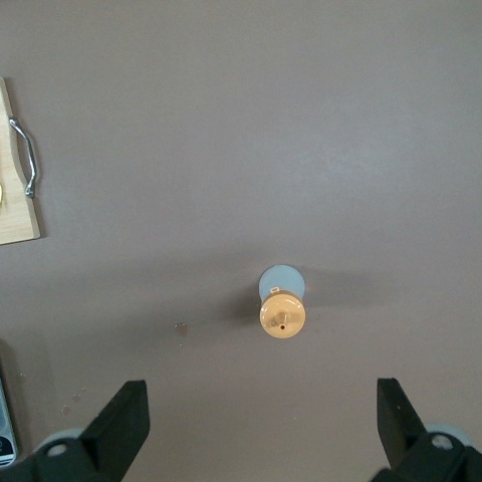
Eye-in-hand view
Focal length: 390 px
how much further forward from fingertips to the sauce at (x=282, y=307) ~278mm
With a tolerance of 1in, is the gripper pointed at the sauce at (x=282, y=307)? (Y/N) N
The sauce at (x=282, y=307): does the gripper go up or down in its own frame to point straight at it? down
